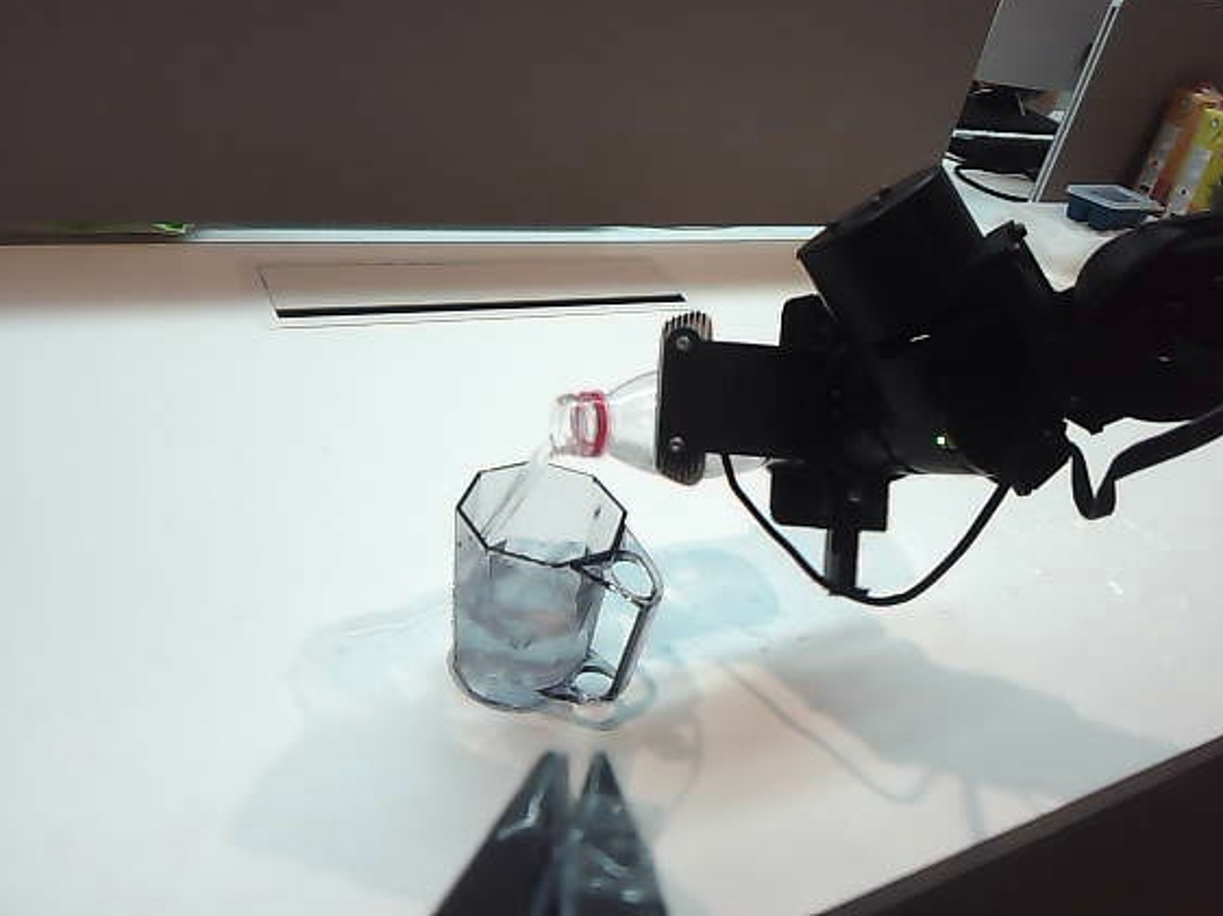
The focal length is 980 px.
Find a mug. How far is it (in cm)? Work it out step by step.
Position in the image: (545, 540)
Edges: (553, 698), (560, 466)
Span in the image = √((560 - 553)² + (698 - 466)²) = 232 px
Actual span ≈ 11.8 cm
Depth = focal length · actual span / span in the image = 980 · 11.8 / 232 = 49.8 cm
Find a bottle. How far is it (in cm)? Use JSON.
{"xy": [612, 425], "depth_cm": 48.1}
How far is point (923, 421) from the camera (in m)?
0.40
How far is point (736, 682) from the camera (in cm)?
54.9
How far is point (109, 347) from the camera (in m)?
0.70
